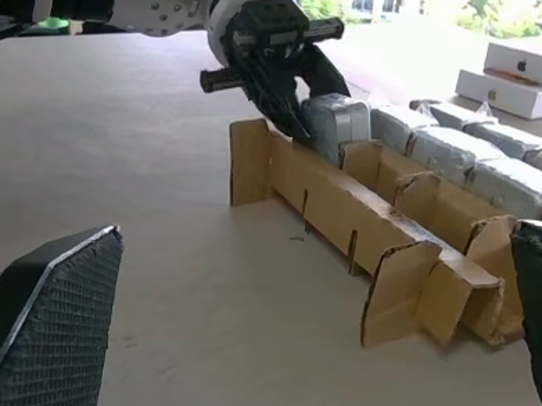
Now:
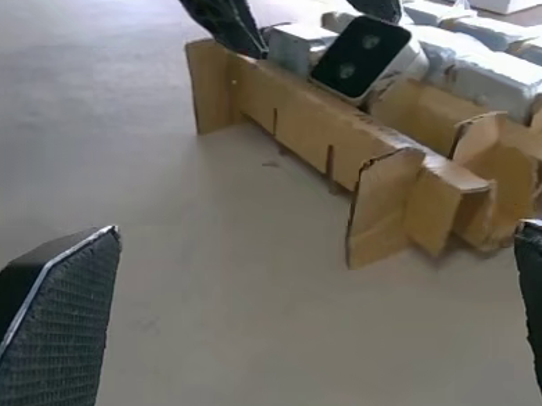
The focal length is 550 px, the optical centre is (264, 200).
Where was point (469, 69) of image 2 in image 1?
[487, 173]
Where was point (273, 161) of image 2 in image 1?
[300, 237]
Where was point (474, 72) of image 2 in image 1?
[492, 176]
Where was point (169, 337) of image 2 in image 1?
[191, 391]
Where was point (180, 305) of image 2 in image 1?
[204, 363]
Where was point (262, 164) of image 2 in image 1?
[289, 238]
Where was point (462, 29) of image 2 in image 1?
[483, 135]
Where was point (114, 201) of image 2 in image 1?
[150, 258]
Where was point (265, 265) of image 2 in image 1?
[284, 334]
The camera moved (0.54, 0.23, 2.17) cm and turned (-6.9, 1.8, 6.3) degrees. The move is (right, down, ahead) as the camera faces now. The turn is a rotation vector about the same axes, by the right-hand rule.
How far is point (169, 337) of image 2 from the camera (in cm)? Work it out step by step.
Match in image 1: (191, 391)
Lens distortion: small
Without the rotation = (191, 391) rotated by (6.9, -1.8, -6.3) degrees = (193, 328)
Parallax in x = 193 − 169 = 24 px
Pixels from centre = 193 − 264 = -71 px
Depth = (focal length × move right − pixels from centre × move ahead) / parallax = (550 × 0.54 − (-71) × 2.17) / 24 = (297 − (-154.07)) / 24 = 451.07 / 24 = 18.8 cm
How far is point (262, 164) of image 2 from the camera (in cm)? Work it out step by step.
Match in image 1: (289, 238)
Lens distortion: small
Without the rotation = (289, 238) rotated by (6.9, -1.8, -6.3) degrees = (272, 170)
Parallax in x = 272 − 262 = 10 px
Pixels from centre = 272 − 264 = 8 px
Depth = (focal length × move right − pixels from centre × move ahead) / parallax = (550 × 0.54 − 8 × 2.17) / 10 = (297 − 17.36) / 10 = 279.64 / 10 = 28.0 cm
